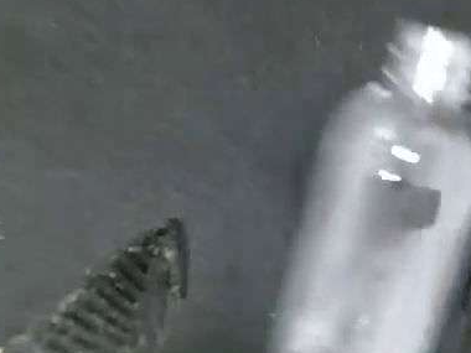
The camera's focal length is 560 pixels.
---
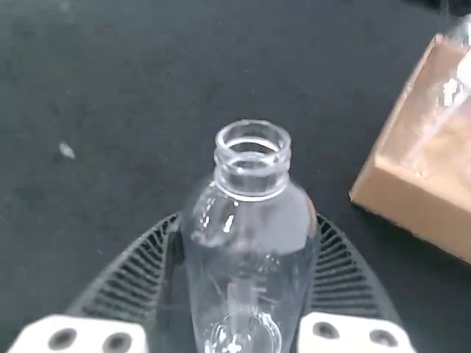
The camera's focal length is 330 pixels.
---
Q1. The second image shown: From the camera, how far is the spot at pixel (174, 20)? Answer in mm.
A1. Around 383 millimetres.

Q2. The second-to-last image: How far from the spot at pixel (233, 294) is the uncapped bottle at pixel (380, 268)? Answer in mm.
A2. Around 47 millimetres.

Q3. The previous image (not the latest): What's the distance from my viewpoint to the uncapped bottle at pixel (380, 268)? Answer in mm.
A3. Around 176 millimetres.

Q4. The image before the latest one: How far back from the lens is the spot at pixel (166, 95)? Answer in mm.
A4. Around 157 millimetres.

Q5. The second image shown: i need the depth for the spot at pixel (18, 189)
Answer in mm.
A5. Around 273 millimetres.

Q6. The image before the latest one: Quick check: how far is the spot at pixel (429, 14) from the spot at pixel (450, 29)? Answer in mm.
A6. Around 7 millimetres.

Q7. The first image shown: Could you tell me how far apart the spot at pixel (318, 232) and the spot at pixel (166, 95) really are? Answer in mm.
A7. Around 62 millimetres.

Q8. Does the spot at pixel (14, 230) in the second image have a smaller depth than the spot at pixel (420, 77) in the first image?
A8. No.

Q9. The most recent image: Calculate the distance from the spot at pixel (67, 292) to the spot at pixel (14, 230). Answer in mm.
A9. Around 70 millimetres.

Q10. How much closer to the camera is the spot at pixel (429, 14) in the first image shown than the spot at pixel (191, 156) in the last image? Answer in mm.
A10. 131 millimetres.

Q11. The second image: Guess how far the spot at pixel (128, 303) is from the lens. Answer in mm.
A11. Around 87 millimetres.

